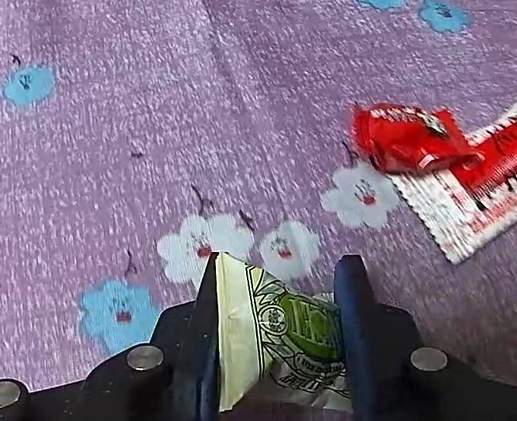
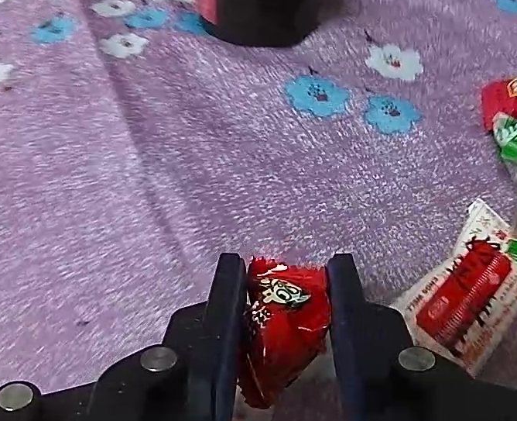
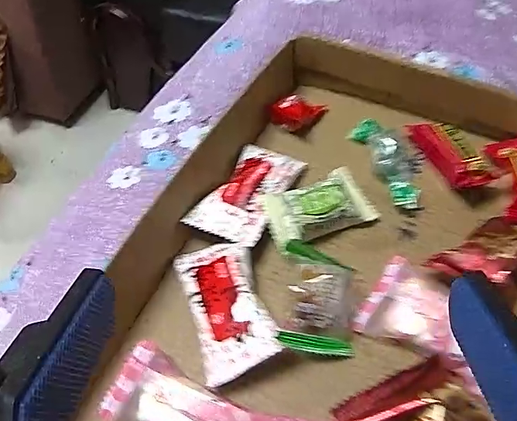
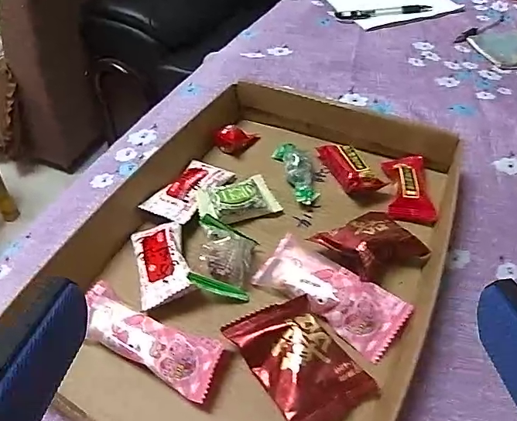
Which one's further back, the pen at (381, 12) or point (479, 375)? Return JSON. {"value": "pen at (381, 12)"}
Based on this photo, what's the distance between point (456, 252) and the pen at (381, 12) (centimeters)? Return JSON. {"value_cm": 42.1}
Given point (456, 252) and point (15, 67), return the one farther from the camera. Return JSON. {"value": "point (15, 67)"}
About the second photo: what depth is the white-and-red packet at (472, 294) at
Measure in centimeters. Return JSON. {"value_cm": 14.1}
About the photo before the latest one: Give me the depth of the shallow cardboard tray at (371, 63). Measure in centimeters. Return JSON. {"value_cm": 29.2}
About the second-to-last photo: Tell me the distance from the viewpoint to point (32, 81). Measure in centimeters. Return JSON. {"value_cm": 130.3}
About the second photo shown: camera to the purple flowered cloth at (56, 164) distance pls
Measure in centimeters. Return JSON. {"value_cm": 16.7}
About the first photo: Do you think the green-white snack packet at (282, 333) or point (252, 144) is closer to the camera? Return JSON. {"value": "green-white snack packet at (282, 333)"}
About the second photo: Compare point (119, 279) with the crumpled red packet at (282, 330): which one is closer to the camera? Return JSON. {"value": "crumpled red packet at (282, 330)"}
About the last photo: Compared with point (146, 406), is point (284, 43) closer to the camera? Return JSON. {"value": false}
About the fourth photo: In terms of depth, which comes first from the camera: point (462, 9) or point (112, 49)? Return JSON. {"value": "point (462, 9)"}
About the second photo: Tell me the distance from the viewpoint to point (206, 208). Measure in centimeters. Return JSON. {"value_cm": 16.2}
